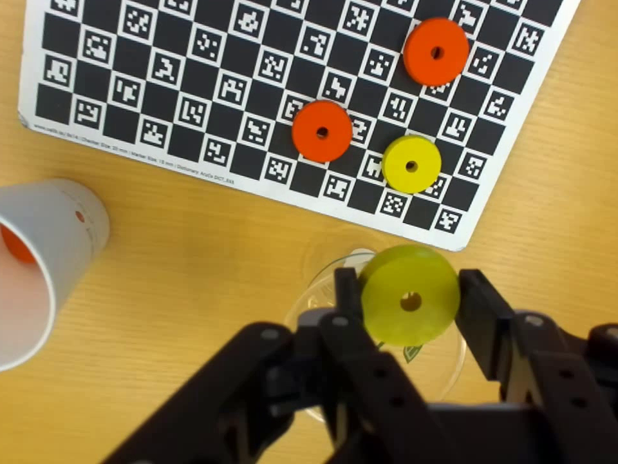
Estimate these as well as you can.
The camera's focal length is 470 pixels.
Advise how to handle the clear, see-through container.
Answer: Grip it gently and keep it steady
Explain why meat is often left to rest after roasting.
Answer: Resting lets the juices redistribute so the meat stays moist when it's sliced.
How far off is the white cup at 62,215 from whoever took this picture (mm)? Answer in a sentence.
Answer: The camera is 257mm from the white cup at 62,215.
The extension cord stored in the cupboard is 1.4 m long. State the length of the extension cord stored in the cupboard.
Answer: The extension cord is 1.4 m long.
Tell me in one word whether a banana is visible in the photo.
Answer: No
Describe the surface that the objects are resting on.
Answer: A light wooden tabletop
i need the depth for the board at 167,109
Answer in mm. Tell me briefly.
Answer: Looks like 292mm.
